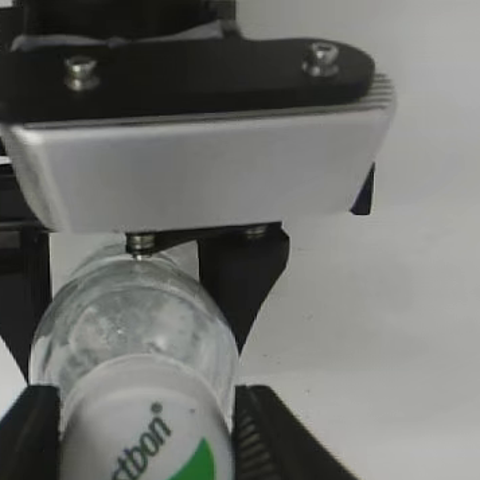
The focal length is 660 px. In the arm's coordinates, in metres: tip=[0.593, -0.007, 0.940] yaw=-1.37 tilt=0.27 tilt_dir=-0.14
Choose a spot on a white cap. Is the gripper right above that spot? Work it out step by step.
White cap: at (147, 469)
Where the gripper would land: (149, 436)
Gap right in the image ≈ -0.001 m
Gap up in the image ≈ -0.004 m
Image right, in the arm's axes = (cos(yaw), sin(yaw)) = (cos(-1.37), sin(-1.37)) = (0.199, -0.980)
Image up, in the arm's axes = (-sin(yaw), cos(yaw)) = (0.980, 0.199)
Move = gap right · image right + gap up · image up = -0.001 · (0.199, -0.980) + (-0.004) · (0.980, 0.199) = (-0.004, 0.000) m
Goal = tip + move = (0.593, -0.007) + (-0.004, 0.000) = (0.589, -0.007) m
Distance to move = √((-0.004)² + 0.000²) = 0.004 m
Lined up (within 0.02 m)? 0.004 < 0.02, so yes
